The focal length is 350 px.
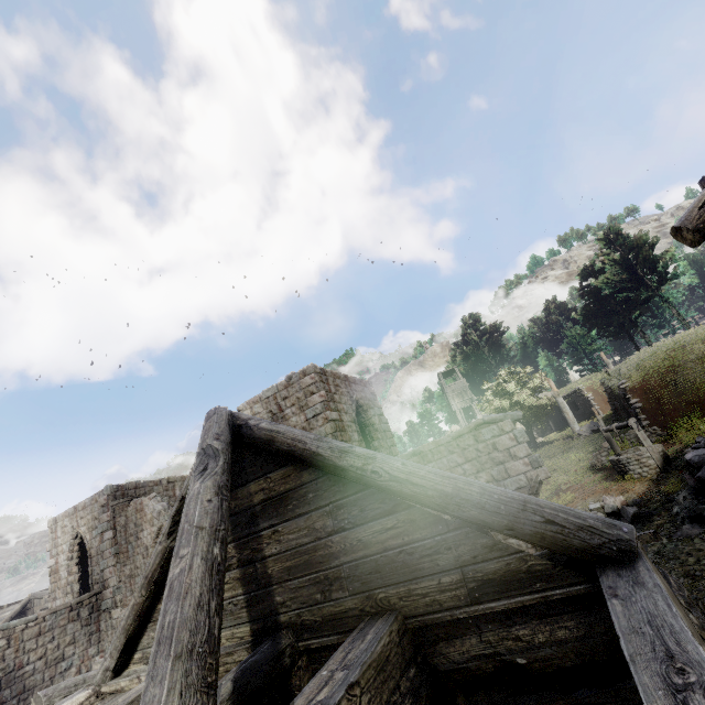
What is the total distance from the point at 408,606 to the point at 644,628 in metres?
2.37

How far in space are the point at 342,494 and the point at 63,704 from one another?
20.2ft

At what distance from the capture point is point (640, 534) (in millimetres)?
4379

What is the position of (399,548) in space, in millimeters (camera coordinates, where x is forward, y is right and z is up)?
(4086, 543, -2266)

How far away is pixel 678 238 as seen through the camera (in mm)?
6465

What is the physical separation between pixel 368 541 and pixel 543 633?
6.27 feet

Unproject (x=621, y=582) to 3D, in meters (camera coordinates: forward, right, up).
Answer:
(2.77, 2.12, -1.80)

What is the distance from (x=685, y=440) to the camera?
15.0 meters

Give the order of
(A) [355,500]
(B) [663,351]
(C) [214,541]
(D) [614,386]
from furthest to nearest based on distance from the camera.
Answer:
(D) [614,386] > (B) [663,351] > (A) [355,500] > (C) [214,541]

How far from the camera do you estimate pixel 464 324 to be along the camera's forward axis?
55156mm

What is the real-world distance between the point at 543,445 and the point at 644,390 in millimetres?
15750

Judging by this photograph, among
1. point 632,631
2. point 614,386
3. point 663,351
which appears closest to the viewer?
point 632,631

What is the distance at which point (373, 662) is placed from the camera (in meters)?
3.28

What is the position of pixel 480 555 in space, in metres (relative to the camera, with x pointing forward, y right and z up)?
(3.65, 1.33, -2.11)

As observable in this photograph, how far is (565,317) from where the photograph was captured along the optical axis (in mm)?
50812

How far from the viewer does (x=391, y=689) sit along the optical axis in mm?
3271

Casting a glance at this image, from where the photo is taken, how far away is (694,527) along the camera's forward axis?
32.2ft

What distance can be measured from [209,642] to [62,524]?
23.8m

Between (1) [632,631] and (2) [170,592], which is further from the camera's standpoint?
(2) [170,592]

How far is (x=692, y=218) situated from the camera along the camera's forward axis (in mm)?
6074

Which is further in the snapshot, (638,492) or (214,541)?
(638,492)

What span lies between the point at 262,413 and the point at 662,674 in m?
14.2

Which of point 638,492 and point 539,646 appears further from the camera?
point 638,492
